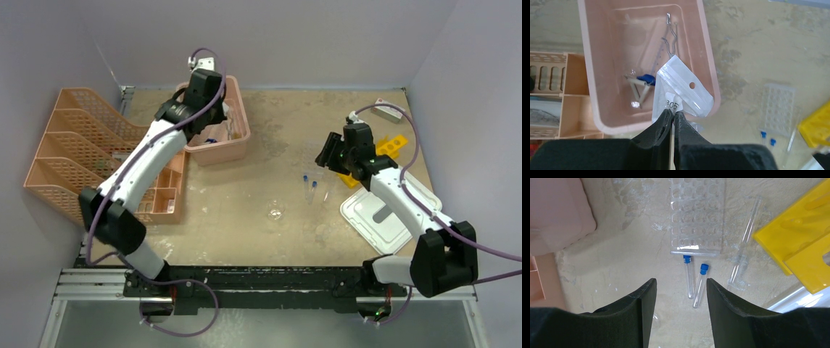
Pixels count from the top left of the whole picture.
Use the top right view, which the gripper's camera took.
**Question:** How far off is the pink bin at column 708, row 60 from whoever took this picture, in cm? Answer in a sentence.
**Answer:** Measured from the camera, the pink bin at column 708, row 60 is 27.2 cm away.

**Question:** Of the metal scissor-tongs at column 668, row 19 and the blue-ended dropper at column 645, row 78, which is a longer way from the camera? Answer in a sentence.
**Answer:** When the metal scissor-tongs at column 668, row 19 and the blue-ended dropper at column 645, row 78 are compared by camera distance, the farther is the metal scissor-tongs.

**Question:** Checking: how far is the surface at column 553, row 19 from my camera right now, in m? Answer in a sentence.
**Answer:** The distance between the lens and the surface at column 553, row 19 is 0.379 m.

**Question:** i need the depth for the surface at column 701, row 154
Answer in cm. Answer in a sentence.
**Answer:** The camera is separated from the surface at column 701, row 154 by 3.1 cm.

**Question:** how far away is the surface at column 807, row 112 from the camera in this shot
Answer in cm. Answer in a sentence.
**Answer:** The distance from the camera to the surface at column 807, row 112 is 45.1 cm.

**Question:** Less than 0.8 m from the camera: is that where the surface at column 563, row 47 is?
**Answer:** Yes

